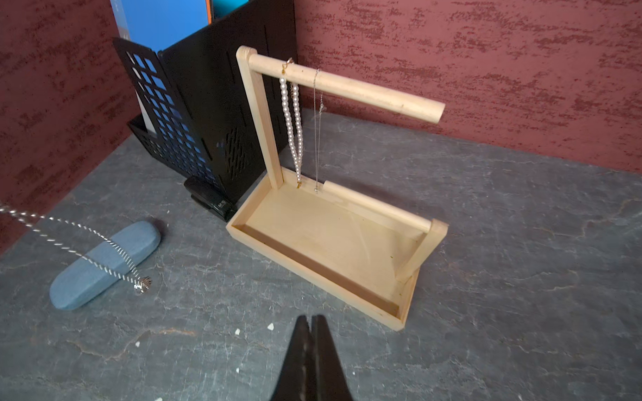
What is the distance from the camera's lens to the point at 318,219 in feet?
1.446

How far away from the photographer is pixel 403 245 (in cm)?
41.4

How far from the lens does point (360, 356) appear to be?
33.1 centimetres

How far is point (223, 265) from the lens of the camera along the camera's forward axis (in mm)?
396

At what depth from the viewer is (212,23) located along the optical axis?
0.266 metres

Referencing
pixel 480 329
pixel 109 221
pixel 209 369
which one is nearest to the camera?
pixel 209 369

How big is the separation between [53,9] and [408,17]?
673mm

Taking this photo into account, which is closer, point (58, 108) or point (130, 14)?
point (130, 14)

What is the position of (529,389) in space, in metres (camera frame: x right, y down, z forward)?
(0.262, 0.222, 0.316)

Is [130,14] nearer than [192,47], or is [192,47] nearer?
[192,47]

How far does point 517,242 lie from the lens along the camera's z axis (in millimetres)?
422

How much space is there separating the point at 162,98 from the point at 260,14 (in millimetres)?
174

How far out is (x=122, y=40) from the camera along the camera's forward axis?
0.821 ft

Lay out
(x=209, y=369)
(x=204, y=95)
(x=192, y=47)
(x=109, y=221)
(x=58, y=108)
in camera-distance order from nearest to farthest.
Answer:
1. (x=192, y=47)
2. (x=204, y=95)
3. (x=209, y=369)
4. (x=109, y=221)
5. (x=58, y=108)

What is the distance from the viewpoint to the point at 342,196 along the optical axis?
11.67 inches

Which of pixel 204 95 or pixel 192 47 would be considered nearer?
pixel 192 47

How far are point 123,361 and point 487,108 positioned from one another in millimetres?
746

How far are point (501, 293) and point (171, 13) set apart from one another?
0.593 metres

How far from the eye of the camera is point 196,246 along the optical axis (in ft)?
1.355

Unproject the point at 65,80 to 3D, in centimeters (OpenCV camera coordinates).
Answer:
(-54.1, -23.6, 47.0)

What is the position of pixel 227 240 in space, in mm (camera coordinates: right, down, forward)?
(-169, 67, 420)

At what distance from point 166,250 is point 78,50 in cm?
46.0

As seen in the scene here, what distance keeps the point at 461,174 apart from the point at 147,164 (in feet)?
2.233
